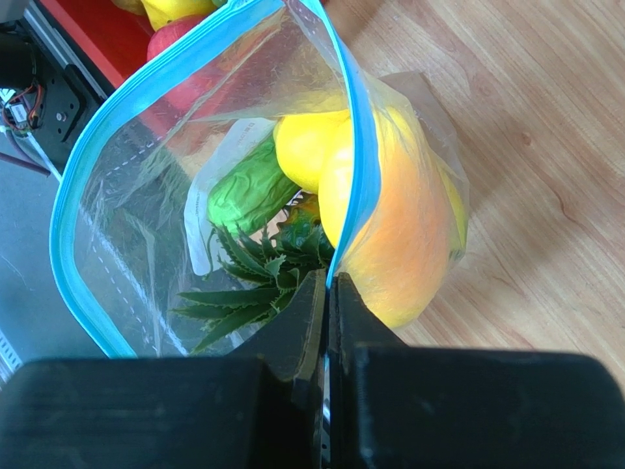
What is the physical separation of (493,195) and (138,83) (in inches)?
9.96

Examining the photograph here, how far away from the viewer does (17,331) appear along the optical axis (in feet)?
2.257

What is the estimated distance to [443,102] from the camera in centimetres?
31.3

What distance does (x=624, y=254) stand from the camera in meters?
0.281

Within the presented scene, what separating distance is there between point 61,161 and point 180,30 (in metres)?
0.308

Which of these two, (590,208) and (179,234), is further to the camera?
(590,208)

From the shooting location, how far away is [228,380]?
0.114ft

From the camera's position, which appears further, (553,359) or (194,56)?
(194,56)

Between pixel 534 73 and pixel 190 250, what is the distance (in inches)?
10.03

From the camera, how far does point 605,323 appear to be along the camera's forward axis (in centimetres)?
29.5

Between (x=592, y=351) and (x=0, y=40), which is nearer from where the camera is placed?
(x=592, y=351)

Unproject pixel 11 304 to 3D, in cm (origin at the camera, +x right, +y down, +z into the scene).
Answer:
(-47.8, 11.1, 67.6)

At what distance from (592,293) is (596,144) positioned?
0.106 meters

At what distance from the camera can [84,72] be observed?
1.624 ft

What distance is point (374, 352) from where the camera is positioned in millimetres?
36

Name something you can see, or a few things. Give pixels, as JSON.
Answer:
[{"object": "blue-green zipper strip", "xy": [360, 146]}, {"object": "clear zip-top bag", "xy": [150, 195]}]

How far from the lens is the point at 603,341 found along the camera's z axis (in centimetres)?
29.8

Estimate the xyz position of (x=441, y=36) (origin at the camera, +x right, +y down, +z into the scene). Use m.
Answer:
(0.095, -0.146, 0.303)
